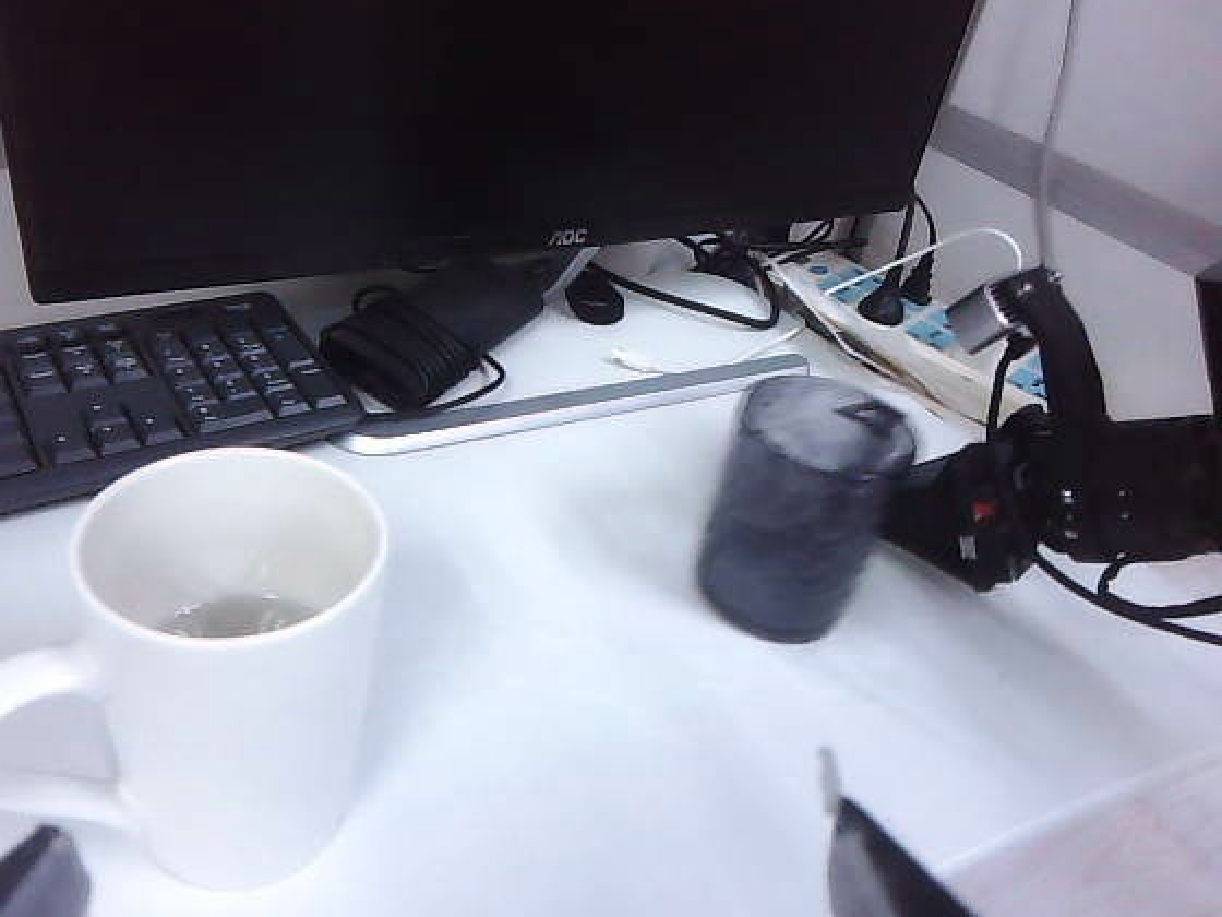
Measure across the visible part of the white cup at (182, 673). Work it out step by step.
True size ≈ 12.3 cm
Endpoints: (121, 829), (270, 451)
Size in pixels = √((270 − 121)² + (829 − 451)²) = 406 px
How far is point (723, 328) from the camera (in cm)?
68.2
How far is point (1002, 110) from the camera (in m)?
0.803
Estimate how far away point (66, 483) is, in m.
0.436
